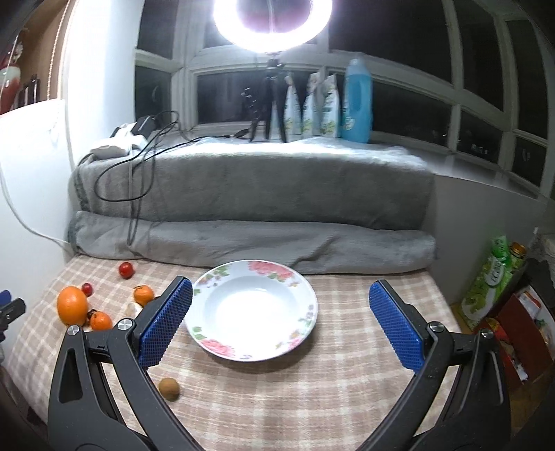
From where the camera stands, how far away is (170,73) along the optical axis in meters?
0.817

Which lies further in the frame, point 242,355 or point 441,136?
point 441,136

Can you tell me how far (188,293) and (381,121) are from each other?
1.238 metres

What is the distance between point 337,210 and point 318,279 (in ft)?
0.417

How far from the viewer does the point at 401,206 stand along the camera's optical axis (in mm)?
360

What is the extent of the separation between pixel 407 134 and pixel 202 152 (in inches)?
46.37

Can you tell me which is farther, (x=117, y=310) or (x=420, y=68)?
(x=420, y=68)

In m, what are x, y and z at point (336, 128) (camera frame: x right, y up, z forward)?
(0.190, 0.300, 0.649)

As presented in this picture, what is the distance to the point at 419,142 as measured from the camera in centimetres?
101.2

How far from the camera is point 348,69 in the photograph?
1.788ft

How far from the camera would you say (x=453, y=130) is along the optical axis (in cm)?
93.0

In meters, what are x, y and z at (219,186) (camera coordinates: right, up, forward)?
(-0.104, 0.058, 0.362)

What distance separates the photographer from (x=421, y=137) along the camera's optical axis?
101.7cm

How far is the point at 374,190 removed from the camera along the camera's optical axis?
0.352 m

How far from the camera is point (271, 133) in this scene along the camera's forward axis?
526 millimetres

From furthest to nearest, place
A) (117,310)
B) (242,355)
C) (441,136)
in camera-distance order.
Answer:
(441,136), (117,310), (242,355)

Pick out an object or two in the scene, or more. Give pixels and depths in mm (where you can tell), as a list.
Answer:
- empty floral plate (251, 310): 292 mm
- small brown fruit (168, 389)

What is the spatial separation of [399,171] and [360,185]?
0.261 feet
